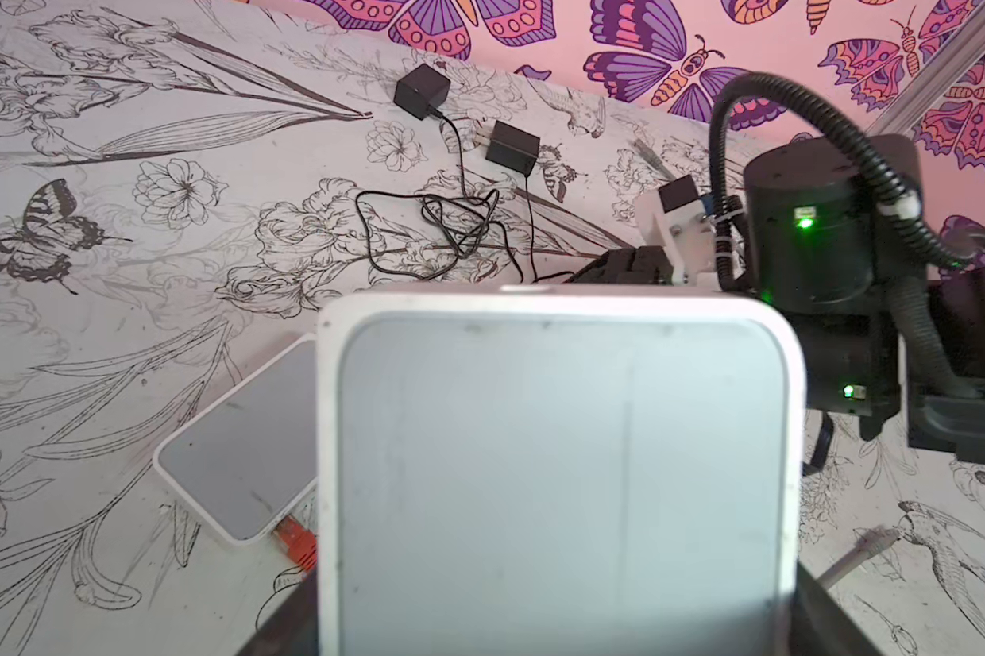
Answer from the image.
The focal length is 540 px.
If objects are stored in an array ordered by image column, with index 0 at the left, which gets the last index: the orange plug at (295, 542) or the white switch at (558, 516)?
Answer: the white switch
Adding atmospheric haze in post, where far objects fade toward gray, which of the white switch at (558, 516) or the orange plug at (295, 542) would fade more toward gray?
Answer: the orange plug
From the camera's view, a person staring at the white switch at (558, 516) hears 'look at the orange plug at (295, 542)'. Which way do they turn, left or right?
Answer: left
